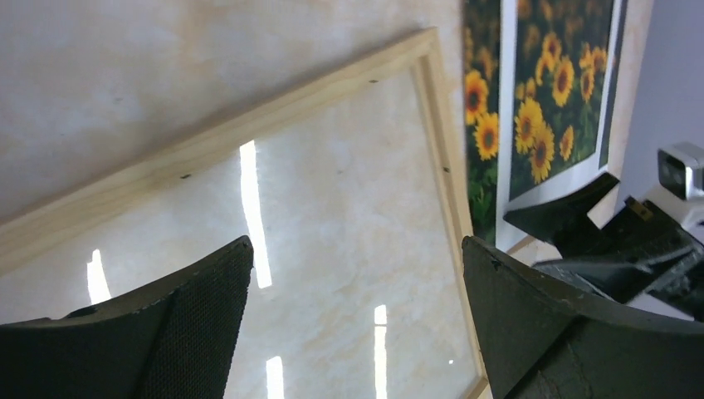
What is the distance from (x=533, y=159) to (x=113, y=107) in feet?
1.379

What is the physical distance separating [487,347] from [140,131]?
179 millimetres

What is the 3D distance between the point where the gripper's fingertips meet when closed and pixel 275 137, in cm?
10.3

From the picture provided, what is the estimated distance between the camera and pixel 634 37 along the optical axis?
22.25 inches

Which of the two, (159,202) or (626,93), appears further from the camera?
(626,93)

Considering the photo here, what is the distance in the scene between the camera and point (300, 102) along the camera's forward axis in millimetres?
210

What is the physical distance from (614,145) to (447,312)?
1.537 feet

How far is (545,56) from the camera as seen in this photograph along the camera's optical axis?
0.399 m

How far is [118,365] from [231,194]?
5.93 inches

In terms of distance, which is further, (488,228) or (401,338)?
(488,228)

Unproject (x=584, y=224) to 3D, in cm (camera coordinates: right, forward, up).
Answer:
(25.3, 39.7, -2.8)

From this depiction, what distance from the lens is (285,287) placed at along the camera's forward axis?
246mm

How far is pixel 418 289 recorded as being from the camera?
34.2 centimetres

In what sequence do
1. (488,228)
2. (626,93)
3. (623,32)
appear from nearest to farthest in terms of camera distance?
(488,228), (623,32), (626,93)

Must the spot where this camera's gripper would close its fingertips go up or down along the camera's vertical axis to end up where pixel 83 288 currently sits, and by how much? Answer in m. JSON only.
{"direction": "down", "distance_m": 0.024}

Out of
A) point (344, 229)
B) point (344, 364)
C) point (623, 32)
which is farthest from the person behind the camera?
point (623, 32)

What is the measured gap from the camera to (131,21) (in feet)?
0.533

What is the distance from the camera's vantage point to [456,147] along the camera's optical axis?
1.038 feet

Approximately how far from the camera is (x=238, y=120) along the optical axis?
190 mm

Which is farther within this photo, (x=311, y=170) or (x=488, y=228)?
(x=488, y=228)

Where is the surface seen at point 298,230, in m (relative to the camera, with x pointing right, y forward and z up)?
(-0.040, 0.243, -0.021)

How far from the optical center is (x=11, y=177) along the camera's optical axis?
14.8 cm

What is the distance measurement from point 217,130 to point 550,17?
1.272ft

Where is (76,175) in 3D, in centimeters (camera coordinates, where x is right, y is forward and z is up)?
(-12.8, 16.1, 1.1)

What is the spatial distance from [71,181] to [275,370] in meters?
0.176

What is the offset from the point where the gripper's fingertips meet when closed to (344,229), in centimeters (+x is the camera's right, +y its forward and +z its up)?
(-1.0, 11.9, -0.3)

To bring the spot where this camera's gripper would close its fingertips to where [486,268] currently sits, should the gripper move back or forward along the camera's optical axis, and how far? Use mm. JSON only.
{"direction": "back", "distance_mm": 30}
